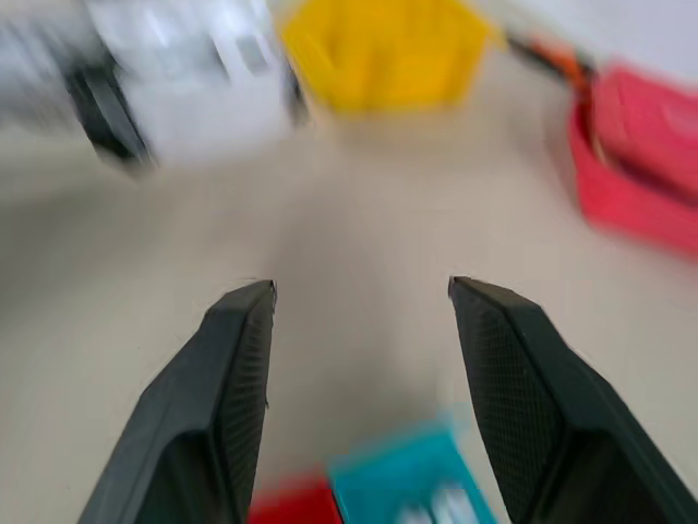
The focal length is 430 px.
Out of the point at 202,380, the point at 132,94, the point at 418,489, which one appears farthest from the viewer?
the point at 418,489

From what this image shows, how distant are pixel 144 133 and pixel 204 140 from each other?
0.019 metres

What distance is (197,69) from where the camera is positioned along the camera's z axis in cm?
14.1

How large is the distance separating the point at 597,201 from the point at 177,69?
34.7cm

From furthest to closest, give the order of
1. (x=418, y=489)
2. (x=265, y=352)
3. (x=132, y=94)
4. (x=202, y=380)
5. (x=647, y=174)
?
1. (x=647, y=174)
2. (x=418, y=489)
3. (x=132, y=94)
4. (x=265, y=352)
5. (x=202, y=380)

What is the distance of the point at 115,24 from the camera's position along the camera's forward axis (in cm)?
13.2

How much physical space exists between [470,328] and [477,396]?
0.55 inches

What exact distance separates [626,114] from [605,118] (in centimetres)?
1.7

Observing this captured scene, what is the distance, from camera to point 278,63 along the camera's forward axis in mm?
149

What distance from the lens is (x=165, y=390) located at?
0.063 m

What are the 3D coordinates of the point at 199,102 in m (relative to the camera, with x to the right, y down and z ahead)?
(-0.048, -0.053, 0.143)

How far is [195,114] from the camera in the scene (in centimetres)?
14.5

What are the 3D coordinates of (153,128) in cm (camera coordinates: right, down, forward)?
(-6.3, -4.4, 14.3)

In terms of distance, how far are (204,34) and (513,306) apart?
5.08 inches

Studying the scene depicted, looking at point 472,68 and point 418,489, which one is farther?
point 472,68

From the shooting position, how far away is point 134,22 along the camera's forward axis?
13.4cm

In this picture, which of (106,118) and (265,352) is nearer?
(265,352)

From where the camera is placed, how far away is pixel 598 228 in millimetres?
368

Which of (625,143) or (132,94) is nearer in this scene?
(132,94)

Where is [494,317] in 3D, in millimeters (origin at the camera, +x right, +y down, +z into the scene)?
(27, 10, 77)

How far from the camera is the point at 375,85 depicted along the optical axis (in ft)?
1.234

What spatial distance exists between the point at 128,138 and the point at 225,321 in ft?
0.334

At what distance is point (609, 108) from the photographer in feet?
1.278
